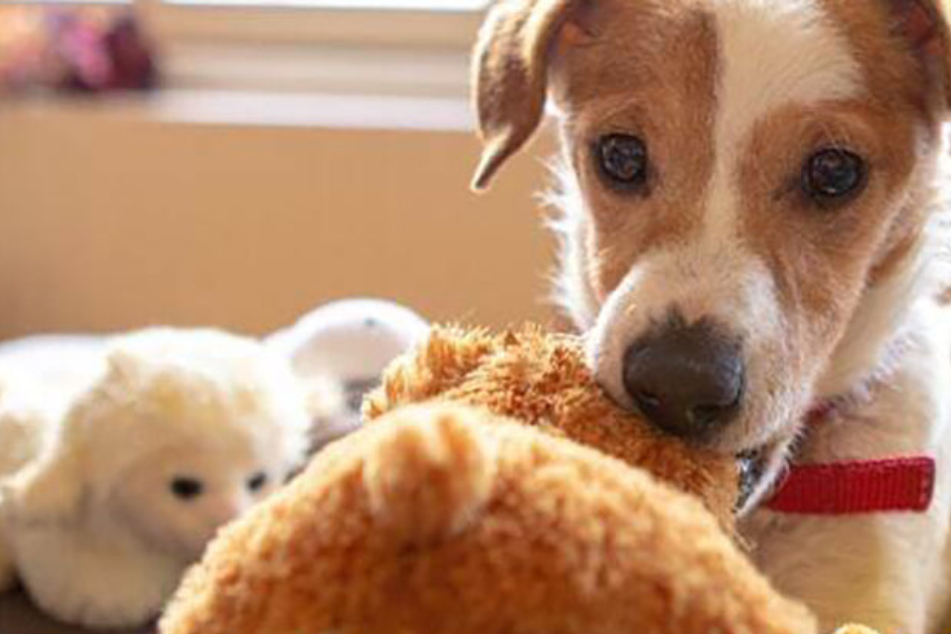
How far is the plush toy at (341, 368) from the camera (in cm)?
61.5
